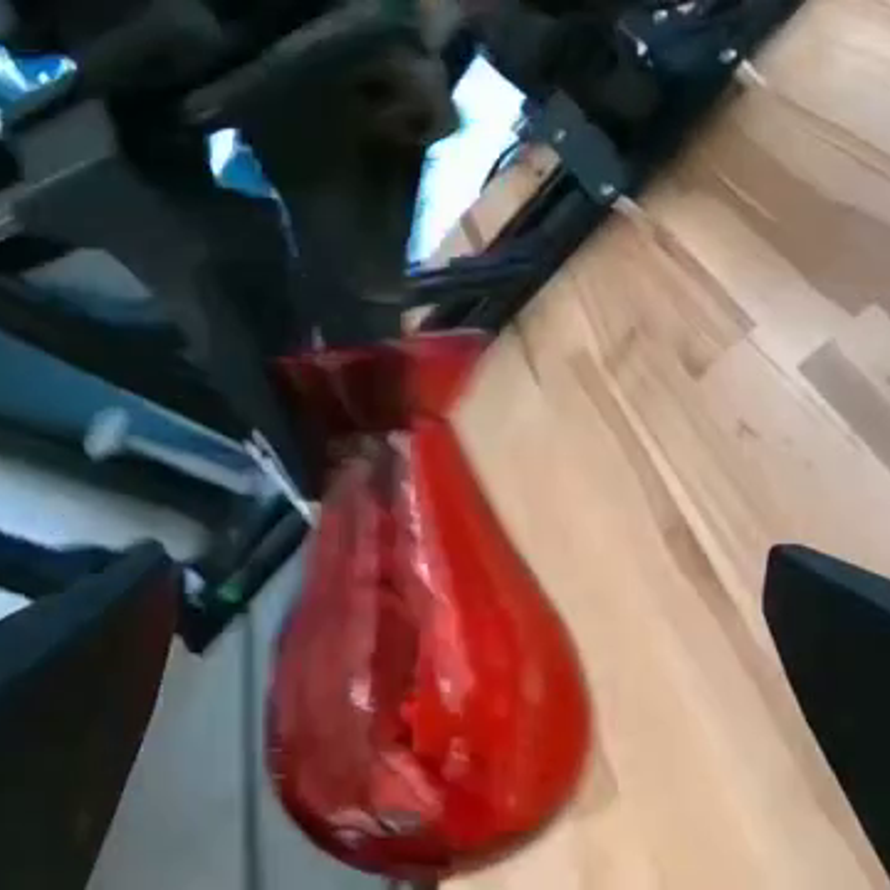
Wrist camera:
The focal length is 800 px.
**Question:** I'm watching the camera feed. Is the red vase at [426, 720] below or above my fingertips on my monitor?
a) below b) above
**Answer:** a

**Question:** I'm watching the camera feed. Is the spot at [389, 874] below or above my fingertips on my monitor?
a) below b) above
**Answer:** a

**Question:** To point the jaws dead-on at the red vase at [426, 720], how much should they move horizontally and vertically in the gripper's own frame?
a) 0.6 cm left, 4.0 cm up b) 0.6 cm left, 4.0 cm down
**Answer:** b

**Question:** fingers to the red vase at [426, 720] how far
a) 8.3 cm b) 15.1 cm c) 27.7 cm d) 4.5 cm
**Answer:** d

